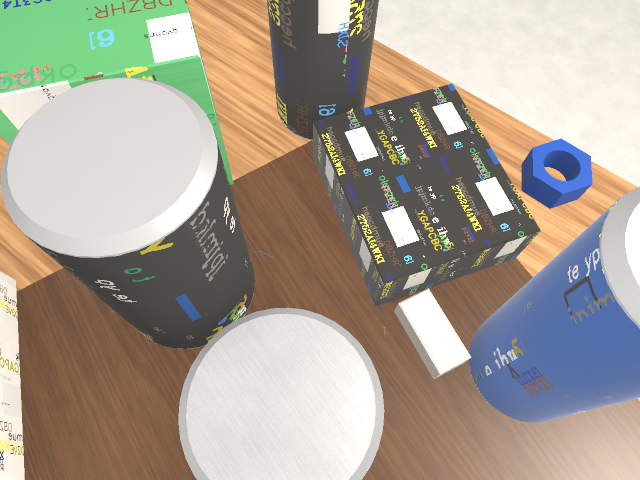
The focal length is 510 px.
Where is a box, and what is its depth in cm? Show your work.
Pixel: (419, 192)
Opposite edges: (387, 101), (461, 276)
Size in pixels = sqrt((461 - 387)**2 + (276 - 101)**2) = 190 px
Actual size ~ 10.1 cm
Distance from the camera = focal length * actual size / size in pixels = 510 * 10.1 / 190 = 27.1 cm
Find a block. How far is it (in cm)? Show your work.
Pixel: (431, 333)
Opposite edges: (410, 297), (452, 368)
Size in pixels = sqrt((452 - 410)**2 + (368 - 297)**2) = 82 px
Actual size ~ 3.8 cm
Distance from the camera = focal length * actual size / size in pixels = 510 * 3.8 / 82 = 23.6 cm
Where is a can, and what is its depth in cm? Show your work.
Pixel: (281, 401)
Opposite edges: (182, 393), (382, 393)
Size in pixels = 382 - 182 = 200 px
Actual size ~ 8.3 cm
Distance from the camera = focal length * actual size / size in pixels = 510 * 8.3 / 200 = 21.2 cm
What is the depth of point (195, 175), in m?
0.152
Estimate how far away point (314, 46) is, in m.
0.235
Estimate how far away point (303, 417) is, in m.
0.206
